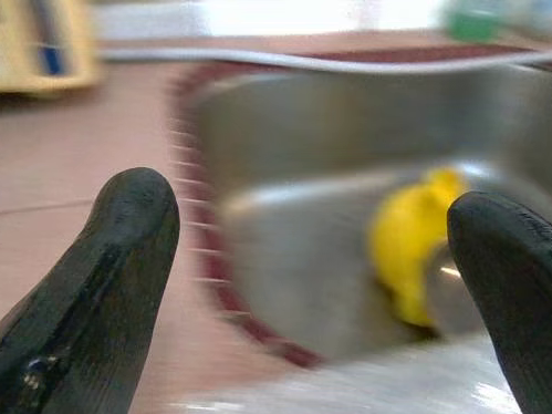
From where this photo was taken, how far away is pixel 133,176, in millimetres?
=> The camera is 98 millimetres from pixel 133,176.
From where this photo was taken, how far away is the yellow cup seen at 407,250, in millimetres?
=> The camera is 370 millimetres from the yellow cup seen at 407,250.
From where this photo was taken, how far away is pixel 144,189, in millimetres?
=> The camera is 93 millimetres from pixel 144,189.
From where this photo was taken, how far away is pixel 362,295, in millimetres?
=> The camera is 395 millimetres from pixel 362,295.
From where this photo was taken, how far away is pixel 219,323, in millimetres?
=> The camera is 183 millimetres from pixel 219,323.
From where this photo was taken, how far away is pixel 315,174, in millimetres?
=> The camera is 489 millimetres from pixel 315,174.
